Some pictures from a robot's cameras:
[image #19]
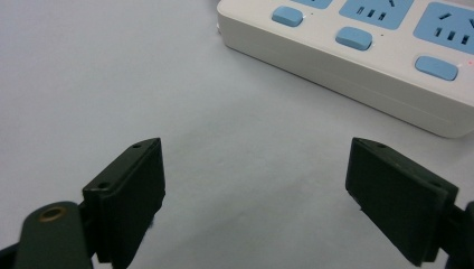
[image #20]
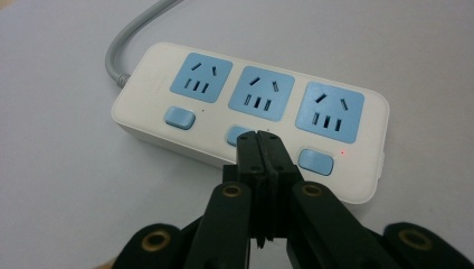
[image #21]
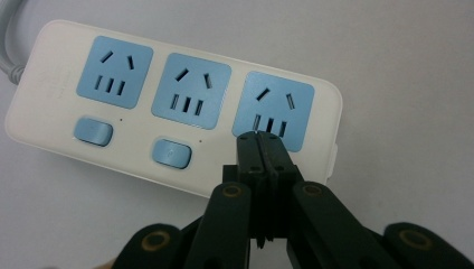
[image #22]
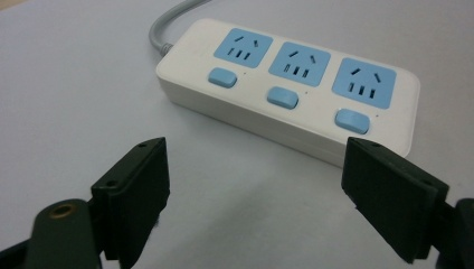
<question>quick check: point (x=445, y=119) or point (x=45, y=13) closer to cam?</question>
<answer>point (x=445, y=119)</answer>
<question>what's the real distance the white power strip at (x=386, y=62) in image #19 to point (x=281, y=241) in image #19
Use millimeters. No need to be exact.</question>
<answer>105 mm</answer>
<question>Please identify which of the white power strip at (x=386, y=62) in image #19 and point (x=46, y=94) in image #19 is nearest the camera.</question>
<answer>the white power strip at (x=386, y=62) in image #19</answer>
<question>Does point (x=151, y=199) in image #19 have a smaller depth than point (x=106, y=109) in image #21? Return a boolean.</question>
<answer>true</answer>
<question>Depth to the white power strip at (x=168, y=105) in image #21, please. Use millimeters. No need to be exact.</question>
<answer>120 mm</answer>
